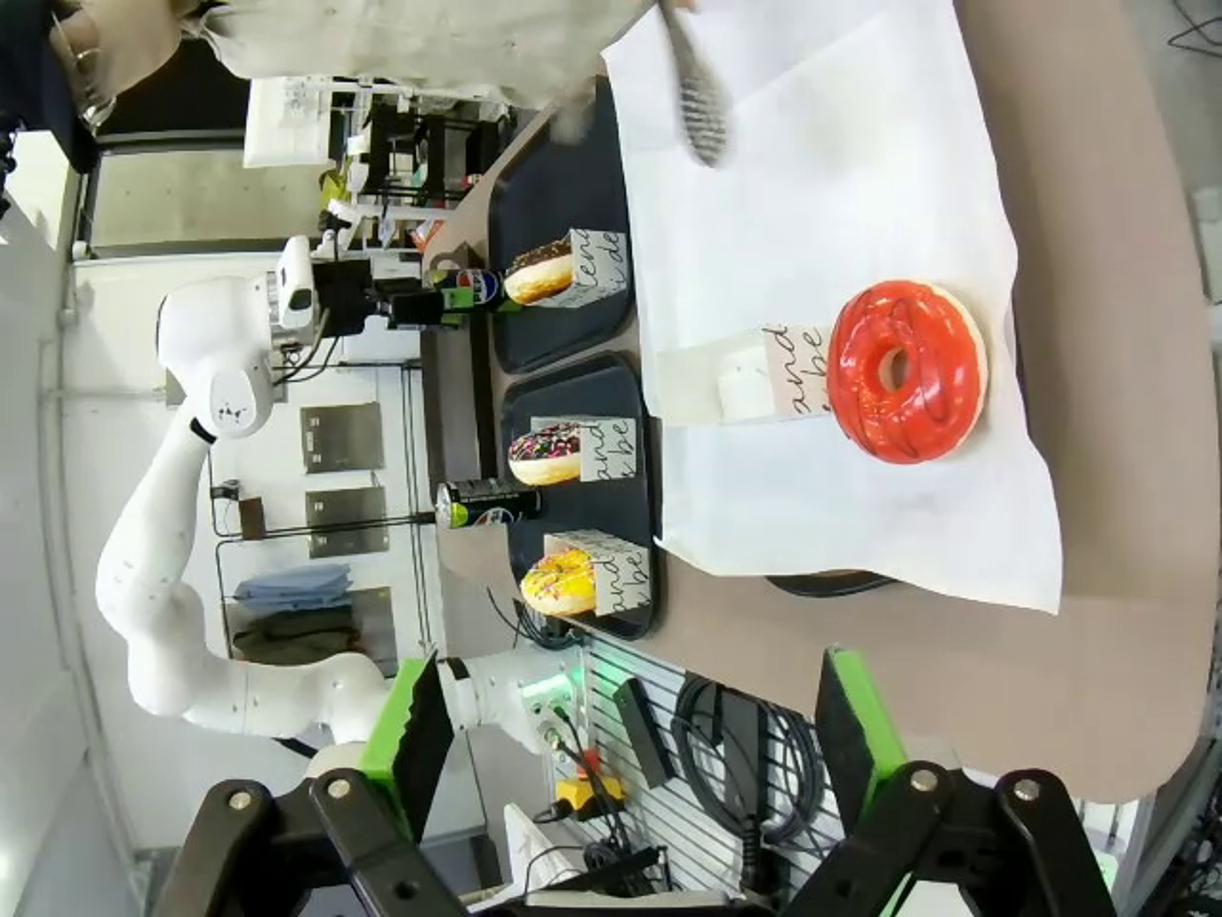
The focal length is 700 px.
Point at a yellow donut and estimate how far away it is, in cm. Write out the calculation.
Pixel: (558, 587)
Edges: (558, 554), (558, 614)
Apparent size = 614 - 554 = 60 px
Physical size ≈ 5.1 cm
Depth = focal length · physical size / apparent size = 700 · 5.1 / 60 = 59.5 cm
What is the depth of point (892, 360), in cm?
30.9
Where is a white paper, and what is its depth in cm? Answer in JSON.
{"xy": [621, 562], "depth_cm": 57.2}
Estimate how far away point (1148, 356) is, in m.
0.216
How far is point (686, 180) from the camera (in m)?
0.452
